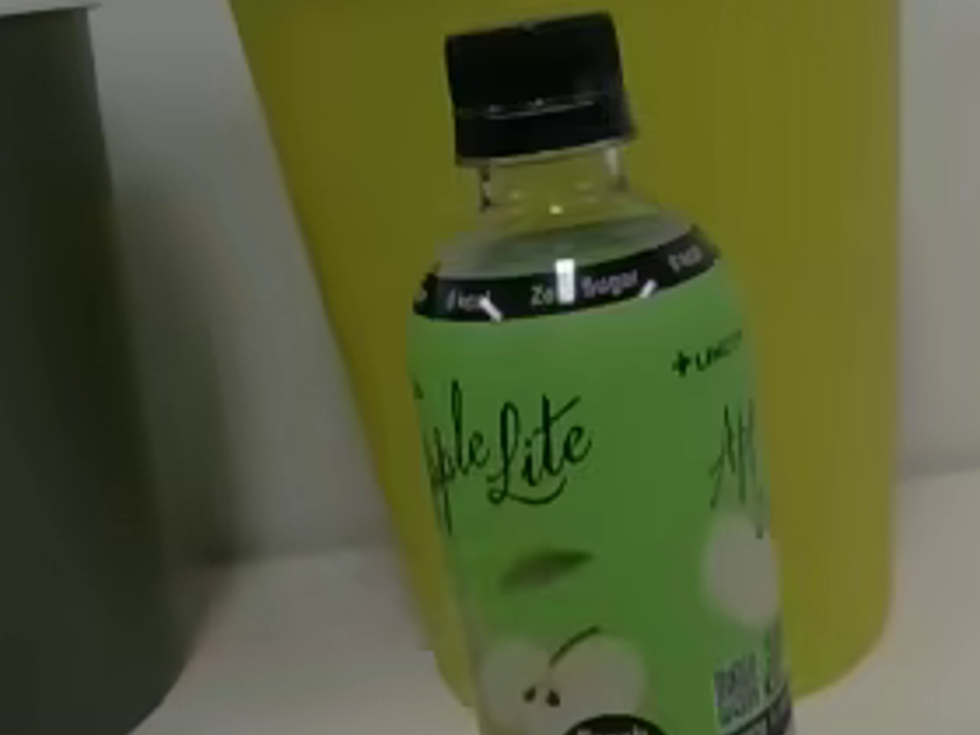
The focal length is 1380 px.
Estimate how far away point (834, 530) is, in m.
0.41
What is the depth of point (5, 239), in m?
0.39
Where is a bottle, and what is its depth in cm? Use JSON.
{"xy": [593, 453], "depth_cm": 22.7}
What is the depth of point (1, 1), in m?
0.51
